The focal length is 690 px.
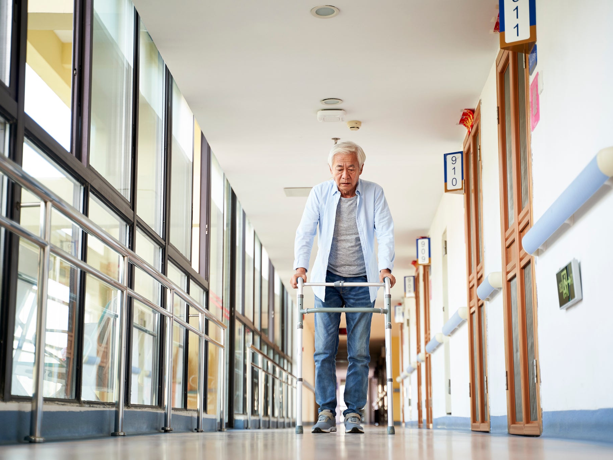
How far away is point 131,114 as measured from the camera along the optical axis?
166 inches

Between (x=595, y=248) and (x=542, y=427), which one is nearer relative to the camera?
(x=595, y=248)

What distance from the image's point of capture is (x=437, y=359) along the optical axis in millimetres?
8591

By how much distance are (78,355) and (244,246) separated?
6.23 meters

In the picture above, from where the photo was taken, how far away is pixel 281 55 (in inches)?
185

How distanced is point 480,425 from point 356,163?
2.93m

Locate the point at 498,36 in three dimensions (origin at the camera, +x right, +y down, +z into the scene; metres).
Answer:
(1.23, -1.24, 4.41)

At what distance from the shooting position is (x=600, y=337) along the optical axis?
2.33m

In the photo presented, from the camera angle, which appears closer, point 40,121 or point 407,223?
point 40,121

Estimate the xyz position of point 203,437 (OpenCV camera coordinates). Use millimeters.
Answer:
(-420, 849, 2815)

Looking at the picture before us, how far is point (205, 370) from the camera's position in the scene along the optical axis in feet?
18.0

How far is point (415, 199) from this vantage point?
8.41 m

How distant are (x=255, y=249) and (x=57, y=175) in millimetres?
7194

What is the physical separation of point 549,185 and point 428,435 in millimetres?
1257

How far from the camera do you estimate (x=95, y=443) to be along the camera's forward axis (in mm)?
2180

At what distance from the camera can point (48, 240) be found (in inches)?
88.2

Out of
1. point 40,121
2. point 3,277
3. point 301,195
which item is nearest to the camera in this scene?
point 3,277

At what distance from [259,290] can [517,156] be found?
6973 mm

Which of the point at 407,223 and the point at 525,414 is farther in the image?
the point at 407,223

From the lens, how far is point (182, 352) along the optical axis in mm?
4849

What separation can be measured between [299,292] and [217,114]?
2.91 m

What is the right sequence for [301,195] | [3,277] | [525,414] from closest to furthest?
[3,277], [525,414], [301,195]

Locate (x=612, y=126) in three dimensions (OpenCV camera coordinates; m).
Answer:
(0.96, -0.33, 2.16)
